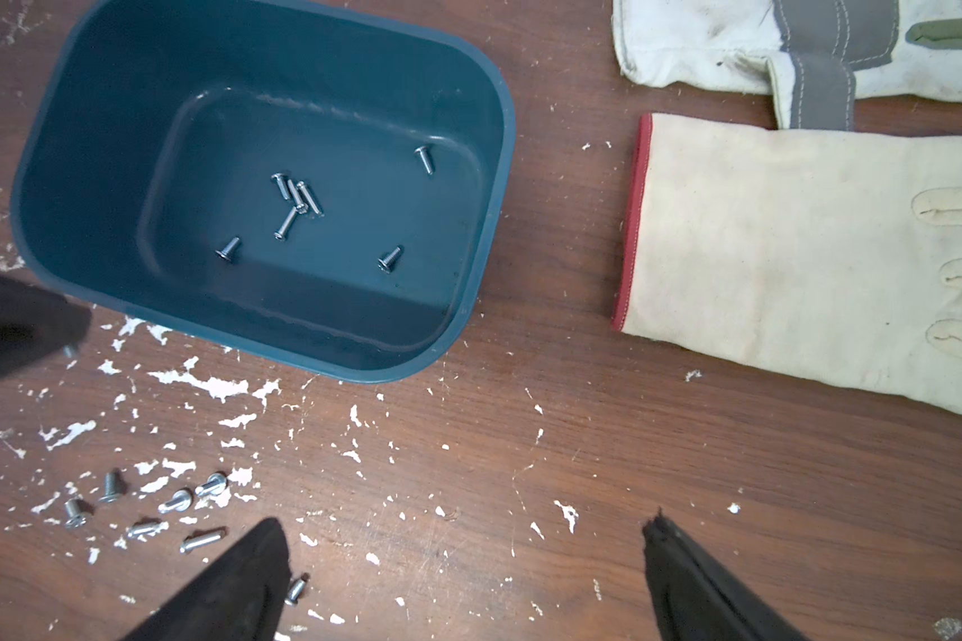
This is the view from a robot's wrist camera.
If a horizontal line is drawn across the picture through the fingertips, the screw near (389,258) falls above it.
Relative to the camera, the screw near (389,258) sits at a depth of 23.9 cm.
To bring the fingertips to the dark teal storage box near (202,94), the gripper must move 18.1 cm left, 10.6 cm up and 23.5 cm forward.
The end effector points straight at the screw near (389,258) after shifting 4.7 cm left and 1.8 cm up.
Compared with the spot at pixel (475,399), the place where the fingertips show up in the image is lower.
